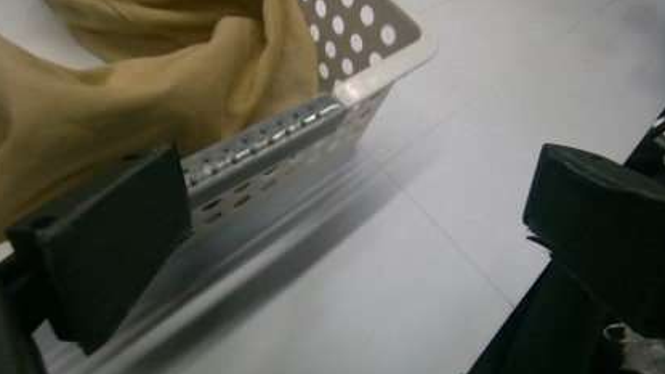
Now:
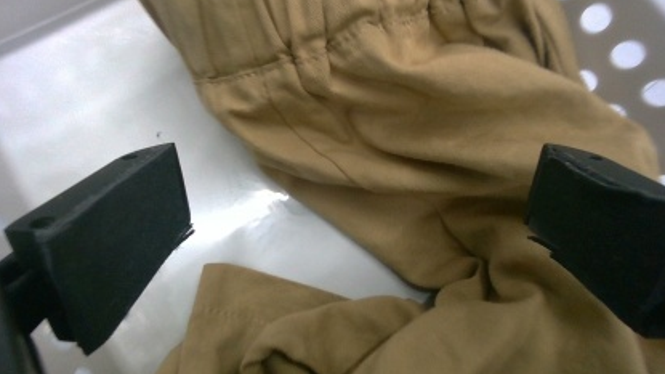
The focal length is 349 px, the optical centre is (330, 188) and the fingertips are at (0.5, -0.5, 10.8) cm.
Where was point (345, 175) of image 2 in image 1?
[119, 14]
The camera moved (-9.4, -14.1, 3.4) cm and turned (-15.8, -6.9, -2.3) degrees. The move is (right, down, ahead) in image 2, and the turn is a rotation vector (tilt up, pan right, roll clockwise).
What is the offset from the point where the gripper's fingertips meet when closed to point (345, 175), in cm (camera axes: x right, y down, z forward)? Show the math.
Match in image 1: (119, 14)
Lens distortion: small
With the camera's turn undone = (119, 14) rotated by (15.8, 6.9, 2.3) degrees = (147, -120)
Disparity in y = -120 − 175 = -295 px
Pixels from centre = -120 − 188 = -308 px
Depth = (focal length × move down − pixels from centre × move ahead) / disparity = (349 × (-14.1) − (-308) × 3.4) / (-295) = (-4920.9 − (-1047.2)) / (-295) = -3873.7 / (-295) = 13.1 cm
Right of the camera = (x − centre x) × depth / focal length = (345 − 330) × 13.1 / 349 = 0.6 cm
Down from the camera = (y − centre y) × depth / focal length = (175 − 188) × 13.1 / 349 = -0.5 cm
Offset = (right, down, depth) − fingertips = (0.6, -0.5, 13.1) − (0.5, -0.5, 10.8) = (0.1, 0.0, 2.3) cm
Between the fingers? no
